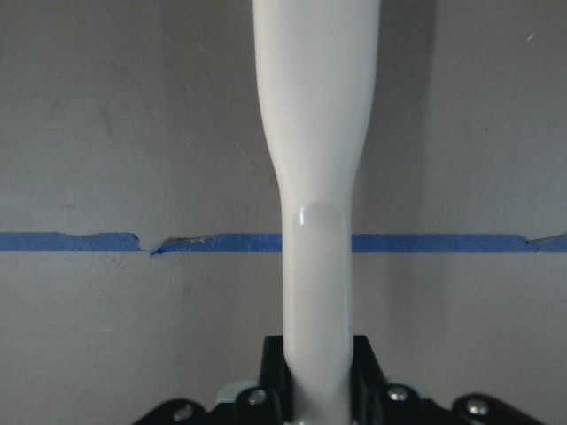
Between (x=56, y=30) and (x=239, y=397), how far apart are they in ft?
0.537

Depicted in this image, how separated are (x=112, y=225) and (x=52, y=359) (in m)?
0.088

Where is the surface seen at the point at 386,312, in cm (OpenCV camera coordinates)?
(5.4, 5.2, 21.6)

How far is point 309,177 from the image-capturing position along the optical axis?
5.01 inches

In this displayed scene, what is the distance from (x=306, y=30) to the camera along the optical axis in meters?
0.120

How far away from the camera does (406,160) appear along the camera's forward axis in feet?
0.627

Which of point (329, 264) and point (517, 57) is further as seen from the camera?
point (517, 57)

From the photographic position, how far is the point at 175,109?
18.3 centimetres

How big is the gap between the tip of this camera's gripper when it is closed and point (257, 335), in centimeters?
6.5

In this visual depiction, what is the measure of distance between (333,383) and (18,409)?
8.05 inches

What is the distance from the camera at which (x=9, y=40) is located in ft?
0.568

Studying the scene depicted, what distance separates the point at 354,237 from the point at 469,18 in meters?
0.108

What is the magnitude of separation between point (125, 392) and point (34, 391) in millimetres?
51

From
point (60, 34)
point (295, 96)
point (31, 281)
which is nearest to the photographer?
point (295, 96)

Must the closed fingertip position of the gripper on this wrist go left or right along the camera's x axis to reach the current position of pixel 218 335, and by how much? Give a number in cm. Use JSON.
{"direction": "left", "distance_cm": 4.8}

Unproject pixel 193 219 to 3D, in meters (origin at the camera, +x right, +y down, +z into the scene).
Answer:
(-0.044, 0.003, 0.199)

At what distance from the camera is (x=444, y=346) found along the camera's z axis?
223mm

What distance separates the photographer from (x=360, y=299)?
213 mm

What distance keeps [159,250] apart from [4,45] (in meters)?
0.110

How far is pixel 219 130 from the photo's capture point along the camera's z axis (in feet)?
0.610

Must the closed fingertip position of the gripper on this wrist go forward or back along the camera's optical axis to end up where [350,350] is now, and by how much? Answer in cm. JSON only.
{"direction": "back", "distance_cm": 2.6}

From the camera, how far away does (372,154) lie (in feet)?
0.623

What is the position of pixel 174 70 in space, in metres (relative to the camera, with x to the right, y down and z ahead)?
(-0.048, -0.062, 0.178)

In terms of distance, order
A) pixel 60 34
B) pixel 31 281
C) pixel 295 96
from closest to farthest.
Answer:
pixel 295 96, pixel 60 34, pixel 31 281

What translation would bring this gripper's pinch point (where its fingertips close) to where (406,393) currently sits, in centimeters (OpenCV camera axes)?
(2.1, -0.9, -4.8)

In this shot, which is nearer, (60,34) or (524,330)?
(60,34)

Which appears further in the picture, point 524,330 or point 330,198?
point 524,330
